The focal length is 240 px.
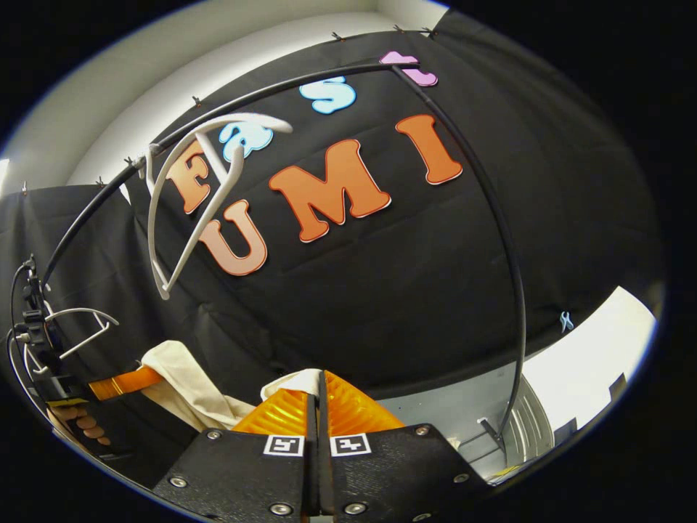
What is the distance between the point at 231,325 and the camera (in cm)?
87.4

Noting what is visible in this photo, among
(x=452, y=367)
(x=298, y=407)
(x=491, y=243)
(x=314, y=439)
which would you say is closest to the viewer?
(x=314, y=439)

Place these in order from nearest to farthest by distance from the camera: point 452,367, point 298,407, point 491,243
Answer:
1. point 298,407
2. point 491,243
3. point 452,367

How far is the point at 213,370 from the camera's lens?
2.701 feet

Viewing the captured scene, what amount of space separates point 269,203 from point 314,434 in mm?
803

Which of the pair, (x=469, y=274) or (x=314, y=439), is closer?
(x=314, y=439)

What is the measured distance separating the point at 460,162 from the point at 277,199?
2.214 ft

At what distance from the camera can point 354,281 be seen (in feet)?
2.69

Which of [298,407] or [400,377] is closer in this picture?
[298,407]

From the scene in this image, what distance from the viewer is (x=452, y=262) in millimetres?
781

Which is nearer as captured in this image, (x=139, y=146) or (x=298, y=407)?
(x=298, y=407)

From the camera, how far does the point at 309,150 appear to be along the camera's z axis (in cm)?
70.8

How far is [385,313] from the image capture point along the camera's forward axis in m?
0.85

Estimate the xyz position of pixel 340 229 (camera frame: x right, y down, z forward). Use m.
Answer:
(-0.026, -0.120, 0.767)

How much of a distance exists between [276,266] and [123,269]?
2.531 feet

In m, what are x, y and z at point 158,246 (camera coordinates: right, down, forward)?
(-0.947, -0.094, 0.878)

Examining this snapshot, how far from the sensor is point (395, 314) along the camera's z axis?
855 mm

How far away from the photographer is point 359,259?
2.603ft

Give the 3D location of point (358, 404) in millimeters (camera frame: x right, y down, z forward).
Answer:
(8, 80, 96)

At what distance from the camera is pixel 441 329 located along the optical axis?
2.848ft

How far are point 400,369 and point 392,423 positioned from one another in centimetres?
102.7

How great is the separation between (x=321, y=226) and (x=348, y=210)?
4.24 inches

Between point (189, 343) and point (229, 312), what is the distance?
0.890 feet
